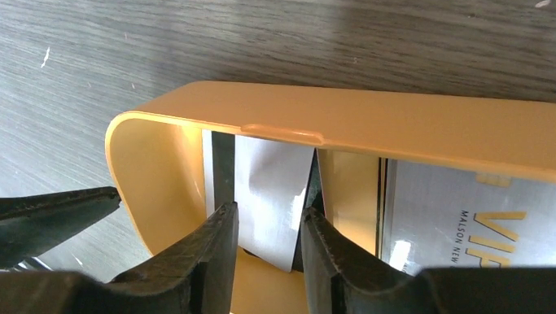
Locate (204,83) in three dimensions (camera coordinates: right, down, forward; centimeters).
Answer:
(-3.0, -3.0, 14.6)

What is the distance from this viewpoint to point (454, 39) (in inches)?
3.91

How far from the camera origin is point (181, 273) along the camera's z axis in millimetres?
77

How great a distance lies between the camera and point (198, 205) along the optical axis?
0.192 meters

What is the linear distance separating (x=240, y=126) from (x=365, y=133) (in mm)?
35

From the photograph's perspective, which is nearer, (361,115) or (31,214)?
(361,115)

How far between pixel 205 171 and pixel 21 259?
0.336 ft

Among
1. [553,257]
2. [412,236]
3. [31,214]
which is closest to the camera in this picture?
[553,257]

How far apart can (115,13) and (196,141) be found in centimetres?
7.2

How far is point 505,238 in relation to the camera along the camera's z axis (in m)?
0.104

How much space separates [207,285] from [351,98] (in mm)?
70

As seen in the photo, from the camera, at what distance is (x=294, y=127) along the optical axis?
9.6 cm

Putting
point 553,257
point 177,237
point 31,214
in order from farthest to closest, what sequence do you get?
point 177,237 > point 31,214 > point 553,257

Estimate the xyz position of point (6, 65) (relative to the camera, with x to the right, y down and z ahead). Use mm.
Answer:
(-202, -68, 262)

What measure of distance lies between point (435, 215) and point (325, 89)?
0.056m

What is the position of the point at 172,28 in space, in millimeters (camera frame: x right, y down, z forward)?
(-46, -56, 154)

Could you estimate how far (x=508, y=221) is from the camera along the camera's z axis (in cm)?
10.1

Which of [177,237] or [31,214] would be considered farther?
[177,237]

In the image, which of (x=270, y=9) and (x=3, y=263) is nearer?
(x=270, y=9)

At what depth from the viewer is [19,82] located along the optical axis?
10.39 inches

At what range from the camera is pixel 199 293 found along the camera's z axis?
0.246ft

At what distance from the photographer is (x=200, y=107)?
12.0 centimetres

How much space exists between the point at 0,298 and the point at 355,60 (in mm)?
110
